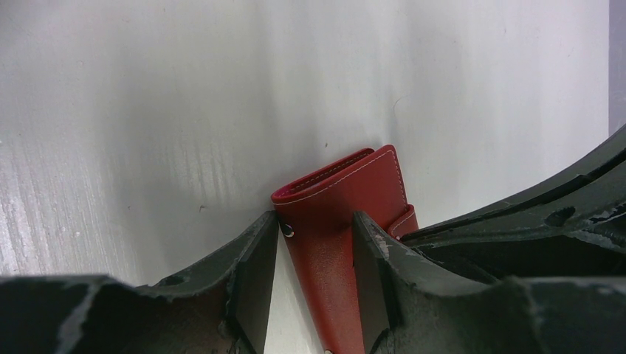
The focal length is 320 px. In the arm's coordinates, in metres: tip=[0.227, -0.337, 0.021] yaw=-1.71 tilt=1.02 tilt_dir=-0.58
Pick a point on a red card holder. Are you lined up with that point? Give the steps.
Red card holder: pixel (355, 184)
Spot straight below the gripper: (313, 217)
Gap right in the picture ~ 0.020 m
Gap up in the picture ~ 0.015 m
Picture right, in the arm's axes = (cos(yaw), sin(yaw)) = (cos(-1.71), sin(-1.71)) = (-0.139, -0.990)
Picture up, in the arm's axes = (-sin(yaw), cos(yaw)) = (0.990, -0.139)
Move = gap right * picture right + gap up * picture up = 0.020 * (-0.139, -0.990) + 0.015 * (0.990, -0.139) = (0.012, -0.022) m
New position = tip + move = (0.227, -0.337) + (0.012, -0.022) = (0.239, -0.359) m
Distance to move = sqrt(0.012**2 + (-0.022)**2) = 0.025 m
Lined up (within 0.02 m)? 0.025 >= 0.02, so no
